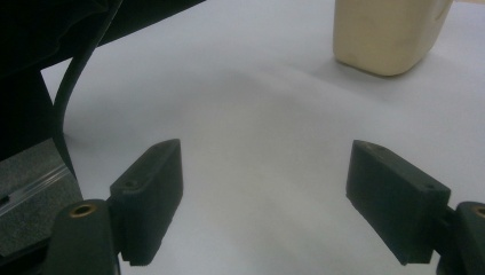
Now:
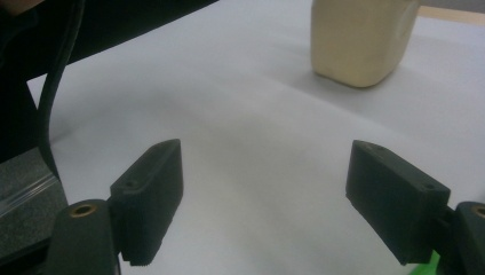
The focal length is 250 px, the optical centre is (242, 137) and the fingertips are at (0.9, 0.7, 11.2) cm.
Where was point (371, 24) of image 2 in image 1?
[404, 5]
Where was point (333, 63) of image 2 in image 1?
[358, 50]
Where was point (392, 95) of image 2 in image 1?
[422, 84]
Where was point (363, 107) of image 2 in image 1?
[386, 98]
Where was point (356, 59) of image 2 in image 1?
[384, 44]
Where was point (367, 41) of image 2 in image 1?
[398, 25]
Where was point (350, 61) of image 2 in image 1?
[377, 47]
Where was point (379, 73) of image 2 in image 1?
[408, 61]
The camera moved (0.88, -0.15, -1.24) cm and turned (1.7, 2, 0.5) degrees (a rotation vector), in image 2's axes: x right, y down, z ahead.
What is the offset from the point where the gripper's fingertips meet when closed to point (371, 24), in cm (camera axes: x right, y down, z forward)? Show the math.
In image 1: (404, 5)
Lens distortion: small
Corrected for the turn = (404, 5) rotated by (-1.7, -2, -0.5) degrees = (389, 16)
Shift in x = 389 - 371 = 18 px
Pixels from centre = 389 - 242 = 147 px
Depth = (focal length * move right - pixels from centre * move ahead) / shift = (250 * 0.88 - 147 * (-1.24)) / 18 = (220 - (-182.28)) / 18 = 402.28 / 18 = 22.3 cm
Right of the camera ≈ 11.7 cm
Down from the camera ≈ -10.2 cm
From the fingertips = (right, down, depth) - fingertips = (11.7, -10.2, 22.3) - (0.9, 0.7, 11.2) = (10.8, -10.9, 11.1) cm
Would the fingertips close on that exact spot? no
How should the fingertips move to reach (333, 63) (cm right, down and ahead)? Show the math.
In image 1: (358, 50)
Lens distortion: small
Corrected for the turn = (358, 50) rotated by (-1.7, -2, -0.5) degrees = (346, 59)
Shift in x = 346 - 333 = 13 px
Pixels from centre = 346 - 242 = 104 px
Depth = (focal length * move right - pixels from centre * move ahead) / shift = (250 * 0.88 - 104 * (-1.24)) / 13 = (220 - (-128.96)) / 13 = 348.96 / 13 = 26.8 cm
Right of the camera ≈ 9.9 cm
Down from the camera ≈ -8.0 cm
From the fingertips = (right, down, depth) - fingertips = (9.9, -8.0, 26.8) - (0.9, 0.7, 11.2) = (9.0, -8.7, 15.6) cm
Would the fingertips close on that exact spot? no
